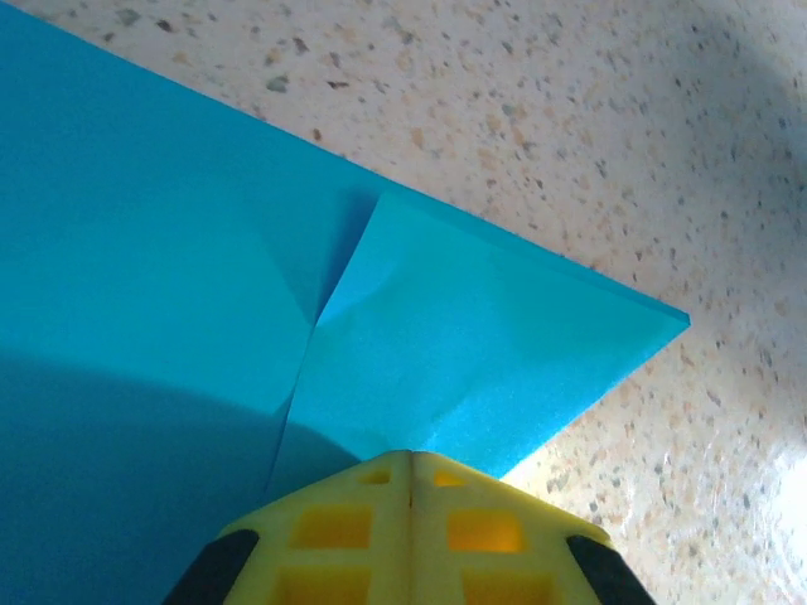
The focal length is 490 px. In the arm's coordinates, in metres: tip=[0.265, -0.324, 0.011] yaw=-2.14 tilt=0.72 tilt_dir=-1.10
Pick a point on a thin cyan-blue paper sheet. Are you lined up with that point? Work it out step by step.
Thin cyan-blue paper sheet: at (242, 315)
Where the gripper would land, going straight down: (407, 480)
Gap right in the picture ≈ -0.032 m
Gap up in the picture ≈ 0.031 m
Picture right, in the arm's axes = (cos(yaw), sin(yaw)) = (cos(-2.14), sin(-2.14)) = (-0.539, -0.842)
Picture up, in the arm's axes = (-sin(yaw), cos(yaw)) = (0.842, -0.539)
Move = gap right × picture right + gap up × picture up = -0.032 × (-0.539, -0.842) + 0.031 × (0.842, -0.539) = (0.043, 0.010) m
Goal = tip + move = (0.265, -0.324) + (0.043, 0.010) = (0.308, -0.314) m
Length of the move = √(0.043² + 0.010²) = 0.044 m
Lined up (within 0.02 m)? 0.044 ≥ 0.02, so no
